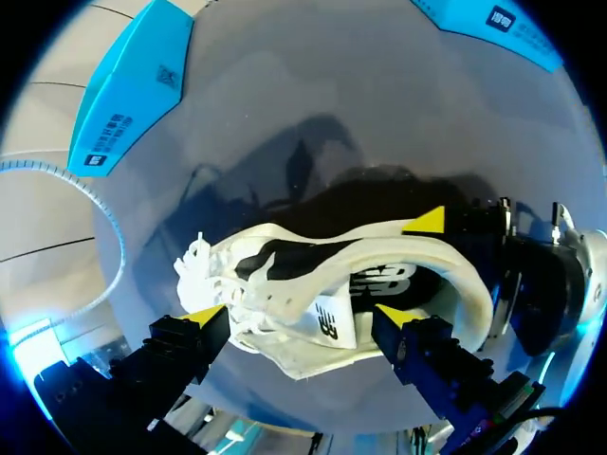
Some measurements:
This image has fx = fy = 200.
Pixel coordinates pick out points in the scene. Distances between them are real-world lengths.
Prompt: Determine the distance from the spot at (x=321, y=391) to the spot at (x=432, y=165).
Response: 32.0 centimetres

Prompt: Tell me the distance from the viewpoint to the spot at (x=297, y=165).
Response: 19.4 centimetres

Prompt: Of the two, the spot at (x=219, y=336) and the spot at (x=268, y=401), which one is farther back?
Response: the spot at (x=268, y=401)

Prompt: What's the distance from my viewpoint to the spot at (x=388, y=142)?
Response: 16.7 centimetres

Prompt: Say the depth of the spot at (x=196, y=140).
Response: 22.5 centimetres

